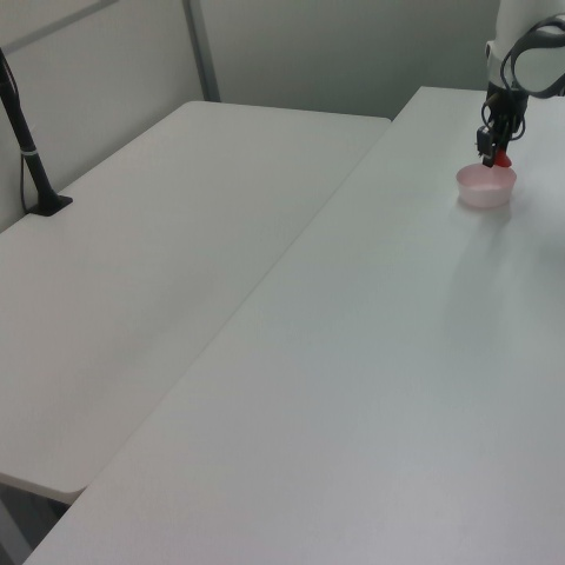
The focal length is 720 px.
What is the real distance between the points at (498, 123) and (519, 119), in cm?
9.4
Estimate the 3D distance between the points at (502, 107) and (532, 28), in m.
0.157
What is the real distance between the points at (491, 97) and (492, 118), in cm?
4.0
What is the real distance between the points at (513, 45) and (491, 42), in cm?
11.2
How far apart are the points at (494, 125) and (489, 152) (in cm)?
5.4
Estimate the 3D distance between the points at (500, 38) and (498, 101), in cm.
11.7
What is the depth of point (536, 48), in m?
1.070
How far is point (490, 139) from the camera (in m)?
1.300
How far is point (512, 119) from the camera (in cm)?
132.9
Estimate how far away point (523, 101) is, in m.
1.272
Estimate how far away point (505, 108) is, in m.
1.274
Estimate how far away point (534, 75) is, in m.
1.085
